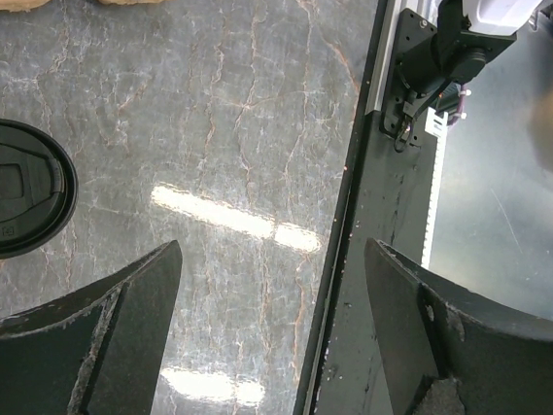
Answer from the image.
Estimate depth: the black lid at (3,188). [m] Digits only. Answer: 0.223
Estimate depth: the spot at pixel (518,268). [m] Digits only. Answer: 0.574
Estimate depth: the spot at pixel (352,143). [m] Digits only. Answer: 0.475
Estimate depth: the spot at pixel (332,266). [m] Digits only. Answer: 0.439
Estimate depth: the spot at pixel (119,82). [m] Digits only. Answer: 0.362
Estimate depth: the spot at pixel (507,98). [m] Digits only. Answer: 0.621
